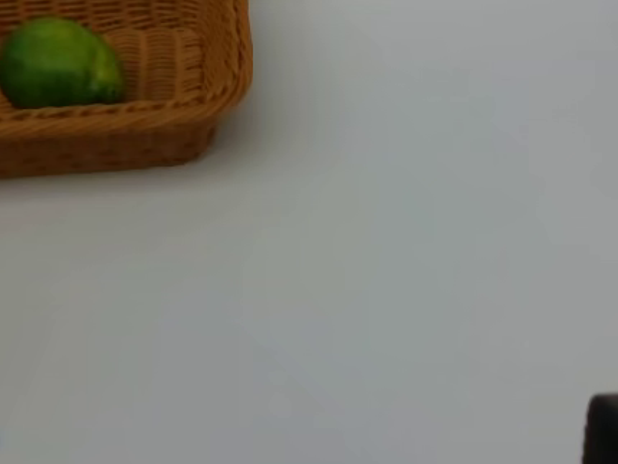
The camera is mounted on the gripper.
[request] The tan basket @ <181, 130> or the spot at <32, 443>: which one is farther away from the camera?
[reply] tan basket @ <181, 130>
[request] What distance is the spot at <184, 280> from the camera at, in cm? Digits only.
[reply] 49.8
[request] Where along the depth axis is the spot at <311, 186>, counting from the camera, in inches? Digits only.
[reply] 21.7
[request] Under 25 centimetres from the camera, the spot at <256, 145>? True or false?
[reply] false
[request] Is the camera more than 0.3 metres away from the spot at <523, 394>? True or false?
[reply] true
